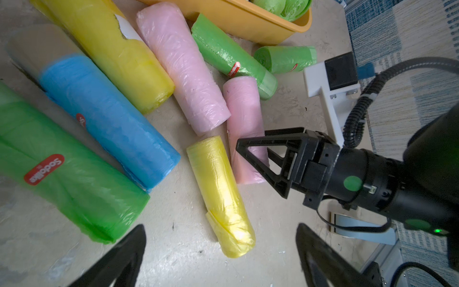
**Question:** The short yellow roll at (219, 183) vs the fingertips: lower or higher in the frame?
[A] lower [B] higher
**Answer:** B

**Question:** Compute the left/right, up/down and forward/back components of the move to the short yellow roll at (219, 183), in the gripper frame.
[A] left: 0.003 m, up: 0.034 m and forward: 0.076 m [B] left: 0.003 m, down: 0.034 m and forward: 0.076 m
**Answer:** B

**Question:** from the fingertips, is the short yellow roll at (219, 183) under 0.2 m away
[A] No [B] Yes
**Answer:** B

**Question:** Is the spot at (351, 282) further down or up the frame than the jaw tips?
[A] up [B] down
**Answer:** B

